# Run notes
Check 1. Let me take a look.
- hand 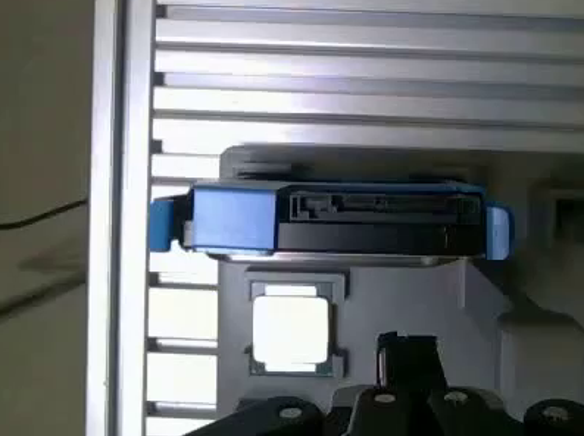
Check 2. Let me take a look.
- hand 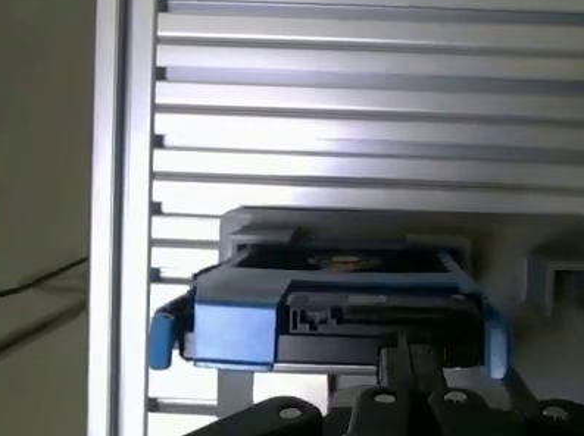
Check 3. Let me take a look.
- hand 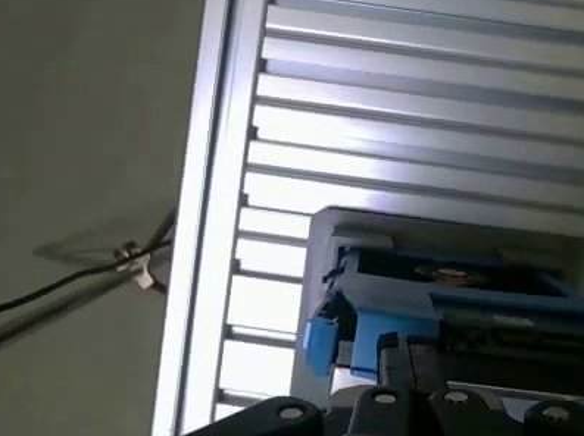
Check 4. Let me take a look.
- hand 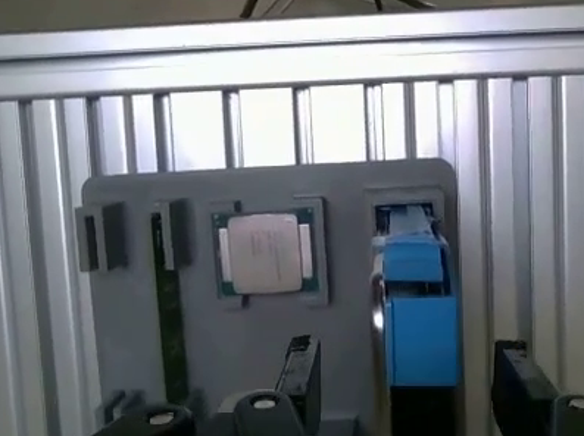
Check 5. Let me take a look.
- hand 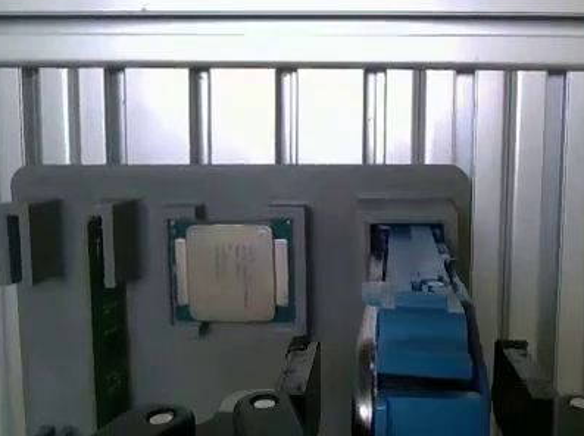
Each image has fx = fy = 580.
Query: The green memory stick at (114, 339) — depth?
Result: approx. 267 mm
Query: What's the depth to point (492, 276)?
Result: approx. 254 mm
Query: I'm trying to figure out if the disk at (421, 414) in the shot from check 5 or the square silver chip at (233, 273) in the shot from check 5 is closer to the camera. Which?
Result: the disk
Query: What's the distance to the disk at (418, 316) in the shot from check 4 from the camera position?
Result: approx. 162 mm
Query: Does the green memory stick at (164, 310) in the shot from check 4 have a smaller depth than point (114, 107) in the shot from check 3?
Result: yes
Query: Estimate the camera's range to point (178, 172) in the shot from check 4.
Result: approx. 327 mm
